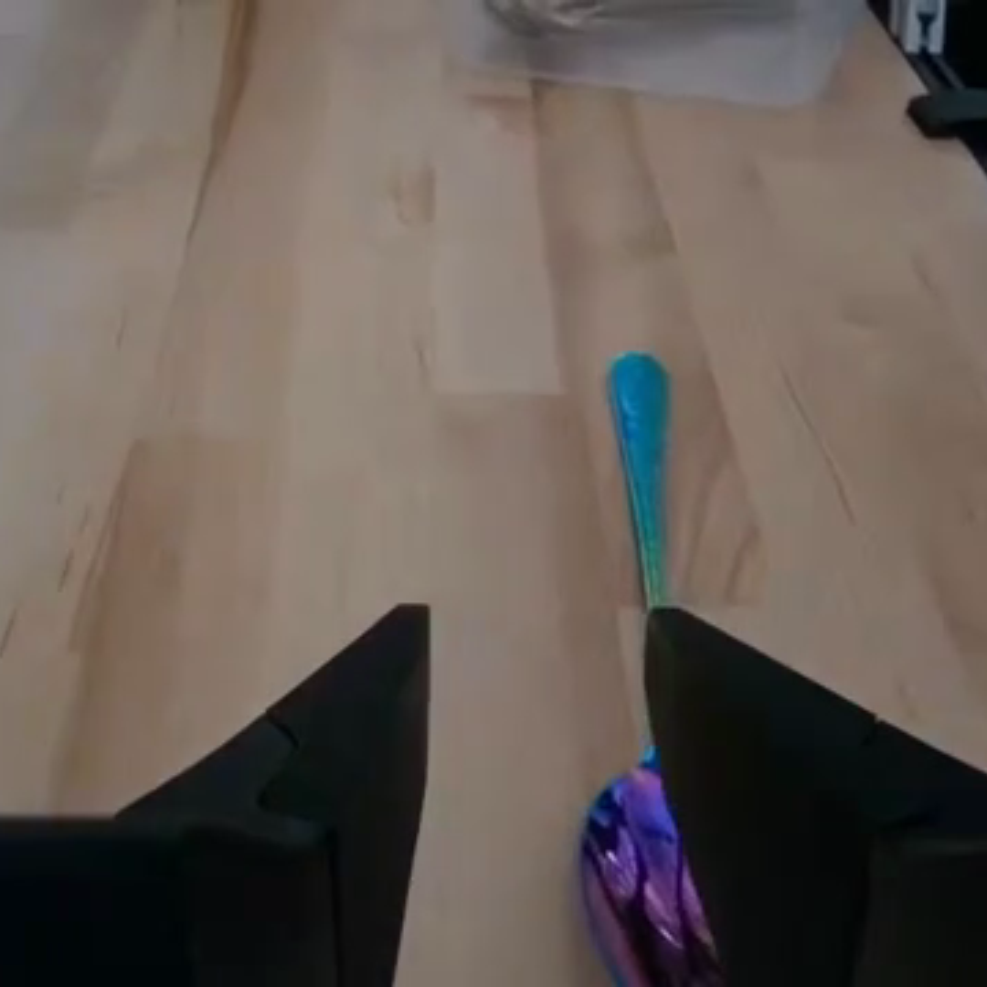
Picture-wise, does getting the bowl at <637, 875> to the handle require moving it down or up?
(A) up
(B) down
(A)
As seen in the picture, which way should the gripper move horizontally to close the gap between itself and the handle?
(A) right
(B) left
(A)
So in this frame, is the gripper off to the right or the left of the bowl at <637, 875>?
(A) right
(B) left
(B)
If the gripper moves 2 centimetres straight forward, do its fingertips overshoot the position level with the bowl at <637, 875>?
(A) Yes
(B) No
(B)
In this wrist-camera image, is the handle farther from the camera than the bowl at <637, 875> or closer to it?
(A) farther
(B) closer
(A)
